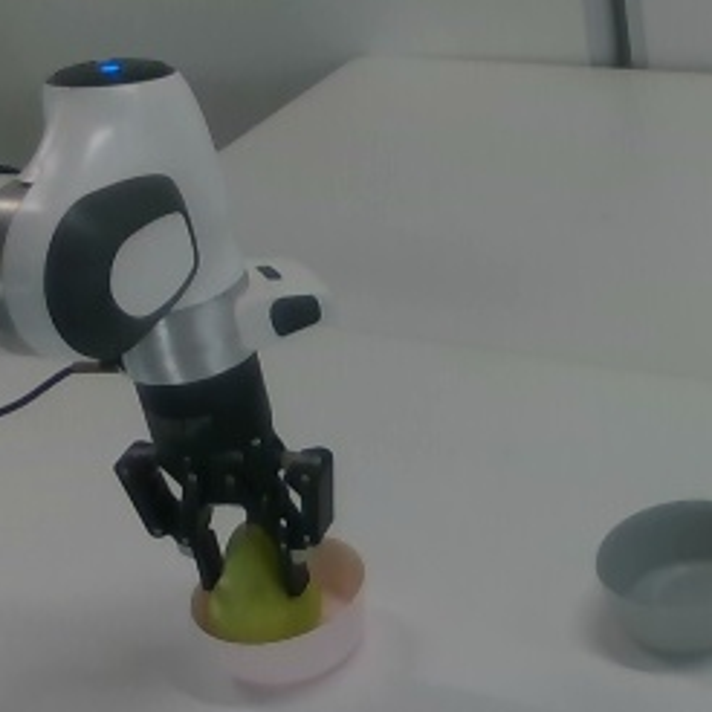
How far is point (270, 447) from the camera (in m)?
1.088
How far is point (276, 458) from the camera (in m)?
1.084
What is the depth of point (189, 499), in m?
1.105
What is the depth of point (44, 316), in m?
0.894
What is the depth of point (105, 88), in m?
0.933
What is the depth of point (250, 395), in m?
1.059
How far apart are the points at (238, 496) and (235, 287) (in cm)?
14.3
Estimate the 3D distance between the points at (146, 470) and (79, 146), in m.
0.262
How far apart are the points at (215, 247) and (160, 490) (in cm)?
20.0
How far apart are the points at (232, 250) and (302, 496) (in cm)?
16.0
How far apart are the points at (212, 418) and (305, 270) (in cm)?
10.6
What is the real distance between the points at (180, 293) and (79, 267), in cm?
10.7
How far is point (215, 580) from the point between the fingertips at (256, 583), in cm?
2.8
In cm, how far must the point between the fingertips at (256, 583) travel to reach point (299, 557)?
5.1
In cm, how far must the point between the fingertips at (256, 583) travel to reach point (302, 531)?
7.5
